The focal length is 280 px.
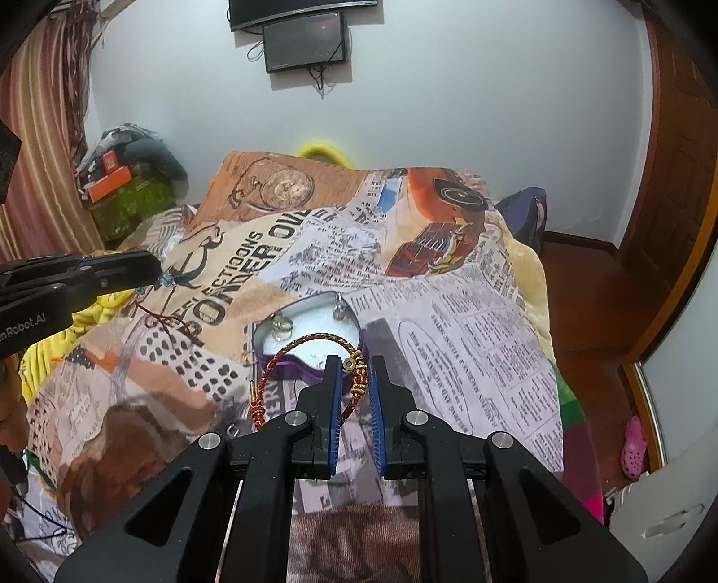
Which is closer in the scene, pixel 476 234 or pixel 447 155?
pixel 476 234

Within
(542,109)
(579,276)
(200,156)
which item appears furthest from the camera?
(200,156)

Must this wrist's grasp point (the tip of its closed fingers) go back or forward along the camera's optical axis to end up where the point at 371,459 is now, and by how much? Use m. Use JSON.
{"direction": "forward", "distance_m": 0.036}

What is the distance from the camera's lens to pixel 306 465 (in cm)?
6.4

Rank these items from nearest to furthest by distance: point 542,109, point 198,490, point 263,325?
point 198,490 < point 263,325 < point 542,109

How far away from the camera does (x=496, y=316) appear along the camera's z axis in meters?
0.272

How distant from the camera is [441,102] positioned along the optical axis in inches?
40.98

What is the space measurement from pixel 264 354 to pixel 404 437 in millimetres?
176

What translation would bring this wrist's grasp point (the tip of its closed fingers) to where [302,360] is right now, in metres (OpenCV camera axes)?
(-0.039, 0.015, 0.087)

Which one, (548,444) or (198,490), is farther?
(548,444)

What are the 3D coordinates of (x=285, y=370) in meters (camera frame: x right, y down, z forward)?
(-0.055, 0.064, 0.229)

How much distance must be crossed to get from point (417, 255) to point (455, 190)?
35.1 centimetres

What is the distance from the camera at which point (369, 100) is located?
109.3 centimetres

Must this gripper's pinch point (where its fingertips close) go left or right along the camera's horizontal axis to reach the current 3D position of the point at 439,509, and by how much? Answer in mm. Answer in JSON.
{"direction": "right", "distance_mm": 18}

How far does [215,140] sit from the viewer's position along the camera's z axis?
4.183 ft

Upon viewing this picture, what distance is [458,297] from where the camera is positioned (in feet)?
0.971

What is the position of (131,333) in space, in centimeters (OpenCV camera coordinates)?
(-23.9, 4.1, 23.3)

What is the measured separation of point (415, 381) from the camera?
220 millimetres

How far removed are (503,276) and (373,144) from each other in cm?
115.9

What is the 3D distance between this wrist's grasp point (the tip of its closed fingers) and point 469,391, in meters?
0.133

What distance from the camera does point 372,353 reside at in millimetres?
251

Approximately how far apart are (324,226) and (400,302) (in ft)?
0.598

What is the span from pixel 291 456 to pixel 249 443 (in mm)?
13

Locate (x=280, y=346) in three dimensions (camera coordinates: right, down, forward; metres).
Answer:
(-0.061, 0.045, 0.240)

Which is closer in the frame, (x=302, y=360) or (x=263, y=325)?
(x=302, y=360)

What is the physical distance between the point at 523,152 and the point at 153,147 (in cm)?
207.1

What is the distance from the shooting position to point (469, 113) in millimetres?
1052
